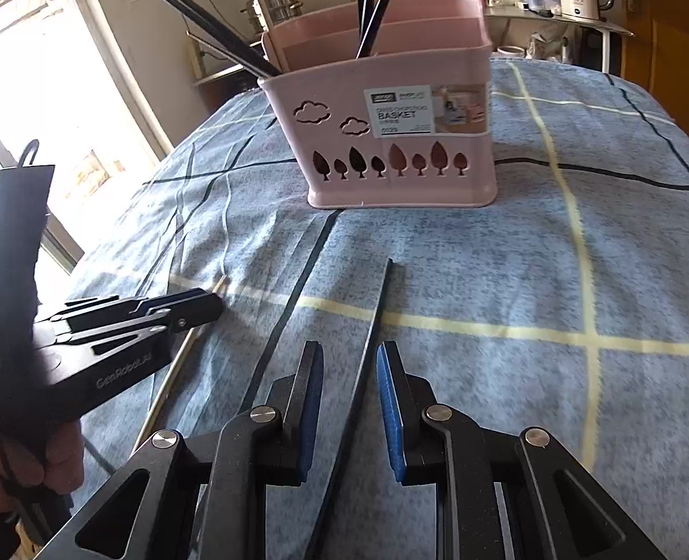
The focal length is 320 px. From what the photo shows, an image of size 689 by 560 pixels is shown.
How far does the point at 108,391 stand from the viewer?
0.100 m

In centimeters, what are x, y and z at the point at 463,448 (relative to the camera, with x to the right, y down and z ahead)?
(2.8, 4.0, 6.5)

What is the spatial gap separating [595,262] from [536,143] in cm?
13.8

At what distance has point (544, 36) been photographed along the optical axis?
0.829 meters

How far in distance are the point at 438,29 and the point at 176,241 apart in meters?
0.278

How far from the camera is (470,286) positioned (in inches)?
6.60

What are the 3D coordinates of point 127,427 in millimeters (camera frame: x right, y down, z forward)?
(-144, 99, 164)

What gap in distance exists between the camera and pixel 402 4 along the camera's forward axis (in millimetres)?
176

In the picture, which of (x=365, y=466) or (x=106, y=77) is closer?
(x=365, y=466)

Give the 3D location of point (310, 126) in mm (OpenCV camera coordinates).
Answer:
(-22, -101, 196)

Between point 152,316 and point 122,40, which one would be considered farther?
point 122,40

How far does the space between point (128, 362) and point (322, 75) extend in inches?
7.10

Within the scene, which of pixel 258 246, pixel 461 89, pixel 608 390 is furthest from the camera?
pixel 258 246

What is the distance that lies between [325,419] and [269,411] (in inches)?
2.84

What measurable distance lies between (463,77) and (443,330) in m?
0.136

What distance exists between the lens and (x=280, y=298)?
19.9 centimetres

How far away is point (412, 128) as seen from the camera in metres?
0.178

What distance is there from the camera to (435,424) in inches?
2.95

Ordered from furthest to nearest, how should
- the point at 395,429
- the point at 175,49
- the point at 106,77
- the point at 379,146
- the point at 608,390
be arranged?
the point at 175,49
the point at 106,77
the point at 379,146
the point at 608,390
the point at 395,429

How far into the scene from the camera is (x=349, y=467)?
0.127m

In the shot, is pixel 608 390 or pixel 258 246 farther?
pixel 258 246

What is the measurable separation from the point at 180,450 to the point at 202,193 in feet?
1.012

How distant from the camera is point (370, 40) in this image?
13.9cm
